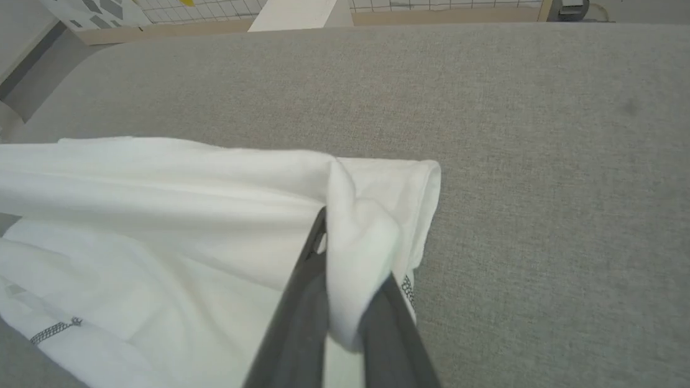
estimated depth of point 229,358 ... 16.3 centimeters.
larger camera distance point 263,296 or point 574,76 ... Point 574,76.
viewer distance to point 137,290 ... 19.1 centimeters.
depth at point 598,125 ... 19.7 centimeters.
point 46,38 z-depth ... 146.3 centimeters.
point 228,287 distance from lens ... 18.1 centimeters.
